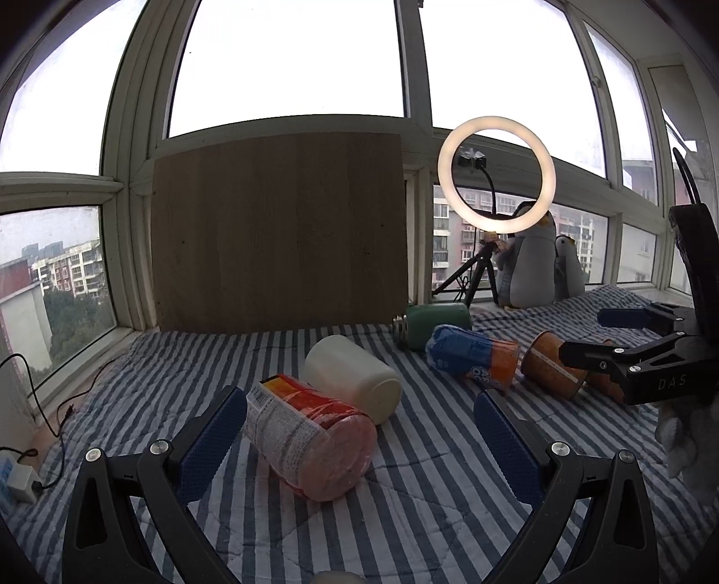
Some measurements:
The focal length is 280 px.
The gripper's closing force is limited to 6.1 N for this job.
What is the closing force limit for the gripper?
The closing force limit is 6.1 N.
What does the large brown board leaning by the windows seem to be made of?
Wood or plywood
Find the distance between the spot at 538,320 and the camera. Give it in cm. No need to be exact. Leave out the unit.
53
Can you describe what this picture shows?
Several containers lie on a striped cloth in front of large windows, with black gripper jaws in the foreground and a glowing ring light and penguin plush toys behind.
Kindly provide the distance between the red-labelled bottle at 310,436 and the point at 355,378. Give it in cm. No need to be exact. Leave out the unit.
10
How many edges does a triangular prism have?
A triangular prism has nine edges.
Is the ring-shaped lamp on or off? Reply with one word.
On
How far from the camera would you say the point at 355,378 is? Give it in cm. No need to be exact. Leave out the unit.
26
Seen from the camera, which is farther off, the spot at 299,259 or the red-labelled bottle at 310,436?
spot at 299,259
